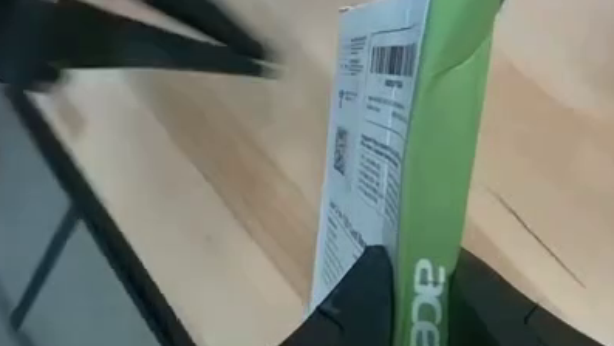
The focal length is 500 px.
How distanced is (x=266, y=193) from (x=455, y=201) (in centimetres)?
13.6

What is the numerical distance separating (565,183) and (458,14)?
0.285ft

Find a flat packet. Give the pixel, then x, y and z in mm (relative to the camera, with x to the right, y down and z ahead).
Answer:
[416,142], at (18, -5, 82)

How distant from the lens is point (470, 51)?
80 millimetres

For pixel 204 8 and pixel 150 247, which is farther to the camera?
pixel 150 247

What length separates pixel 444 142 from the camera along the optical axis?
0.269 feet

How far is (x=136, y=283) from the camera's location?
0.271 meters

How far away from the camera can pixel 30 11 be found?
147 mm

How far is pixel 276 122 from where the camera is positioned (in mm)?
210

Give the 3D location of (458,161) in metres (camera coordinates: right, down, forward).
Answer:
(0.025, -0.002, 0.082)

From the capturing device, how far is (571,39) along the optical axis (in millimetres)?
141

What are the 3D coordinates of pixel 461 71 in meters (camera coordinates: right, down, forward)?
(0.025, -0.017, 0.080)

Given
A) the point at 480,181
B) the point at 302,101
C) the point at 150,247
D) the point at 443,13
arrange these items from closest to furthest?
the point at 443,13 < the point at 480,181 < the point at 302,101 < the point at 150,247

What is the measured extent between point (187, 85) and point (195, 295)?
0.098 meters

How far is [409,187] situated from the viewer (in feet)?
0.272

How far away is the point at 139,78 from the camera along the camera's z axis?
10.49 inches

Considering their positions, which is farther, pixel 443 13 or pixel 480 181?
pixel 480 181

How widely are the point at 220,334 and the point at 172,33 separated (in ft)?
0.439
